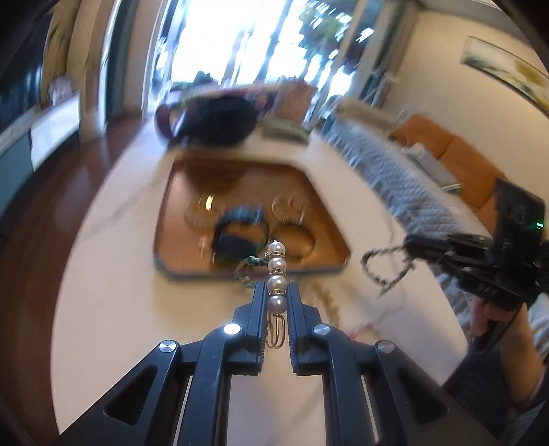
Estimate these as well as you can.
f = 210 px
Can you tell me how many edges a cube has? Twelve edges.
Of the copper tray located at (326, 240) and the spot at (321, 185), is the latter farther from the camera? yep
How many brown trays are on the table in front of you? One.
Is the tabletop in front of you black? No, it's white or cream.
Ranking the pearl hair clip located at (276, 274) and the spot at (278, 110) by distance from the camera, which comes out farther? the spot at (278, 110)
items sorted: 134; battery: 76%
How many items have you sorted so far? I have sorted 134 items so far.
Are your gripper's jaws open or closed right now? My gripper is closed, with its jaws nearly together around a beaded item.
